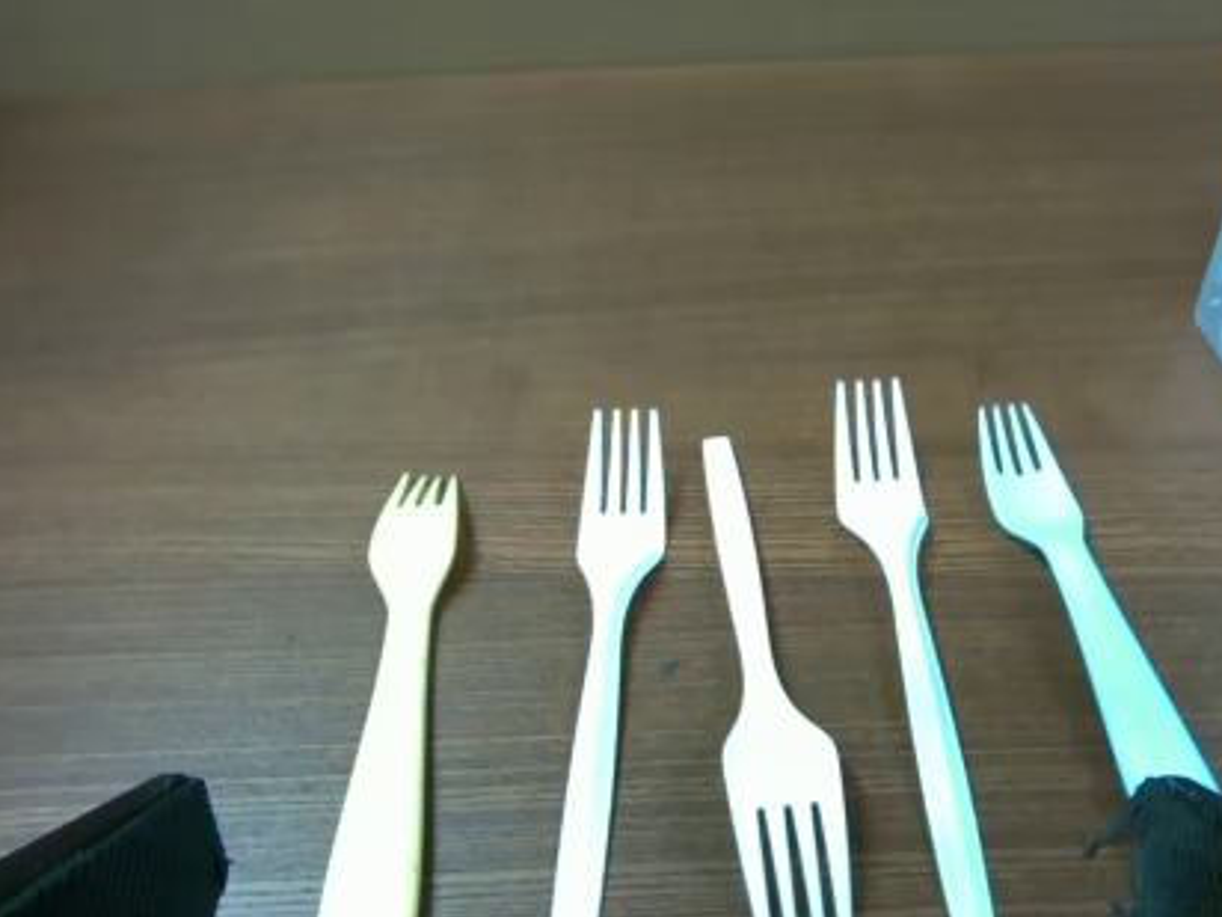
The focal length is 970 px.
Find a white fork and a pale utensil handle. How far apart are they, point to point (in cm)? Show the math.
White fork: at (624, 497), depth ≈ 31.1 cm
Pale utensil handle: at (372, 882), depth ≈ 22.2 cm
Difference in the image plane ≈ 10.3 cm
Depth difference = 31.1 − 22.2 = 8.9 cm
Straight-line distance = √(difference in the image plane² + depth difference²) = √(10.3² + 8.9²) = 13.6 cm
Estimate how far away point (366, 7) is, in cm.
54.8
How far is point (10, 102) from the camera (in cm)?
57.7
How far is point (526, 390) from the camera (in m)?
0.354
